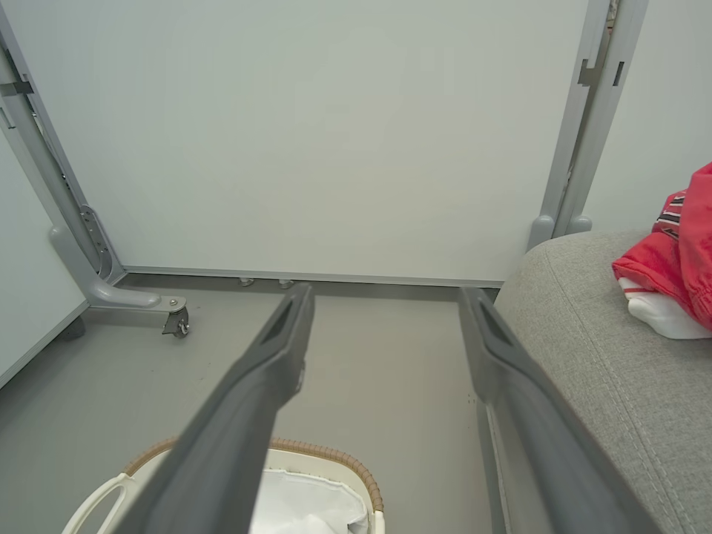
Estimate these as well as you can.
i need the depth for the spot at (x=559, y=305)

The spot at (x=559, y=305) sits about 35.0 cm away.

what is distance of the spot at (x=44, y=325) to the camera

Around 72.9 cm.

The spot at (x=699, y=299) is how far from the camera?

21.9 cm, roughly.

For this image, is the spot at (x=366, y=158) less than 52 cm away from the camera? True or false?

False.

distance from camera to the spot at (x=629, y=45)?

About 54.5 cm from the camera.

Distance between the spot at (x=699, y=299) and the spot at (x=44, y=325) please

My estimate is 99.7 cm.

